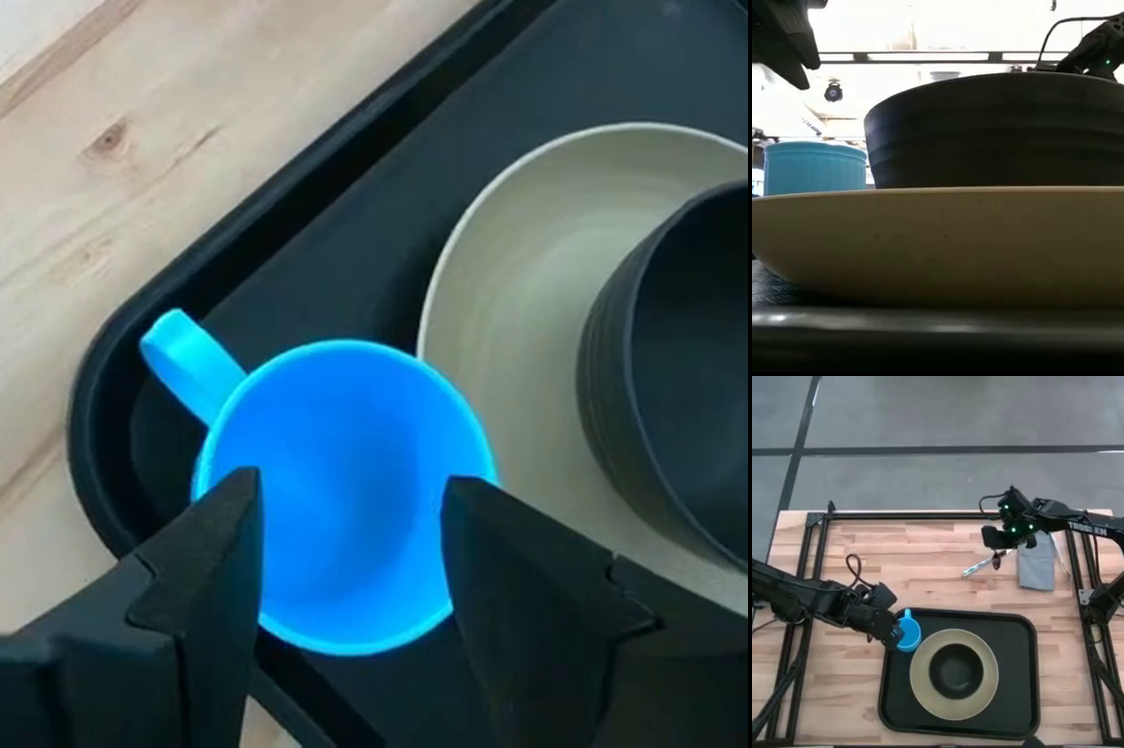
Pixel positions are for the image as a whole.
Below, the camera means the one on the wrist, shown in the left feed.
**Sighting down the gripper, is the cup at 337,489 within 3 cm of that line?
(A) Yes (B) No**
(B) No

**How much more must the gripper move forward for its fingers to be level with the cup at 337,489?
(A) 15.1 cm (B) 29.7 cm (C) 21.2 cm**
(A) 15.1 cm

